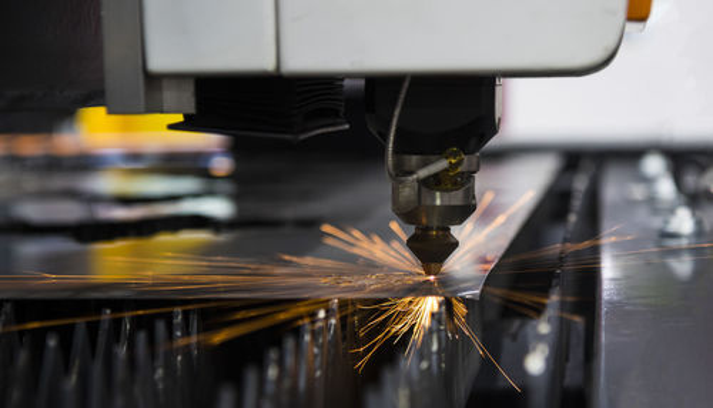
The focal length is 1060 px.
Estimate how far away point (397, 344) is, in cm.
65.6
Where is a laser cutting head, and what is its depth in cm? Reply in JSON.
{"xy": [434, 151], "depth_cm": 57.9}
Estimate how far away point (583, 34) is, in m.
0.512
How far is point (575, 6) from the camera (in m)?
0.510
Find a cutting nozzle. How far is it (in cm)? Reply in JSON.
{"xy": [432, 247], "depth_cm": 62.1}
